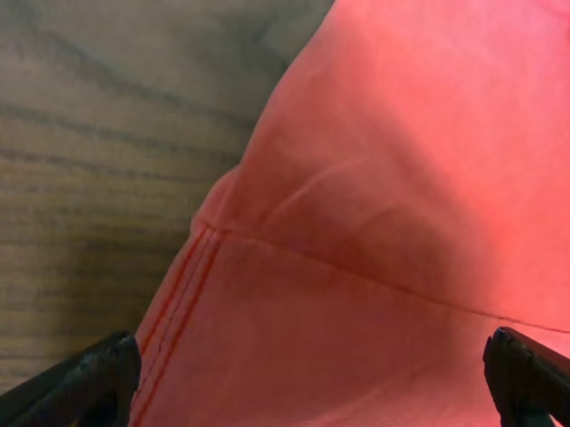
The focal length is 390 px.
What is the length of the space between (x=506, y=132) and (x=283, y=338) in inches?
4.73

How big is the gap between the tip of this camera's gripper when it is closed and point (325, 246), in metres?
0.043

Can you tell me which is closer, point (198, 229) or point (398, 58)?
point (198, 229)

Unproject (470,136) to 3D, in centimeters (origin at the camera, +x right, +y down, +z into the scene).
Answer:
(7.4, -3.1, 14.8)

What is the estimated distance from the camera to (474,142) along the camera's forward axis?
148 mm

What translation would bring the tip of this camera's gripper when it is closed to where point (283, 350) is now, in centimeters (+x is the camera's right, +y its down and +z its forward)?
(-0.7, 0.9, 2.5)

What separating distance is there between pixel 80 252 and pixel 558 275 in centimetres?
16.7

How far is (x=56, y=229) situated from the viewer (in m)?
0.122

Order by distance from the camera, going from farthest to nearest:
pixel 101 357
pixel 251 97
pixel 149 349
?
pixel 251 97, pixel 149 349, pixel 101 357

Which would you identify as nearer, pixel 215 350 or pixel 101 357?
pixel 101 357

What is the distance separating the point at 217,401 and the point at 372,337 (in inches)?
2.02

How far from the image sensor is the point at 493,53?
160 millimetres

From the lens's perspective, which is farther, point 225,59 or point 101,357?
point 225,59

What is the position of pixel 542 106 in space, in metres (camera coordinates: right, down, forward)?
(0.110, -0.046, 0.156)

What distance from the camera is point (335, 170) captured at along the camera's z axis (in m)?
0.137

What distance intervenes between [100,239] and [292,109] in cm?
7.8

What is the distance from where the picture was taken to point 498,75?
0.158 metres

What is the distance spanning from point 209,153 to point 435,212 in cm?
8.3

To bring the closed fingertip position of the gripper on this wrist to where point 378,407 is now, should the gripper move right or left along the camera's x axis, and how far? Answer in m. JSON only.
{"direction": "right", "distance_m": 0.023}

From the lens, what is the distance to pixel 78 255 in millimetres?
120

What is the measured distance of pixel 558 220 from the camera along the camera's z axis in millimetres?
144

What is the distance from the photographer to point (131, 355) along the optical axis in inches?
3.73

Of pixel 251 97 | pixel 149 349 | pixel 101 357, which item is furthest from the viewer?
pixel 251 97

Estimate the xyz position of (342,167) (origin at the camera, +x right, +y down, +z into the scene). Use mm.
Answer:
(21, -16, 138)

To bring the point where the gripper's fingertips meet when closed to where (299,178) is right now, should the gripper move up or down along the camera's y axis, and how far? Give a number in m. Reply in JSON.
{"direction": "up", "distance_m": 0.046}

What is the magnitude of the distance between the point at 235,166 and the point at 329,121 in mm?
39

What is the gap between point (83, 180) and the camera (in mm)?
127
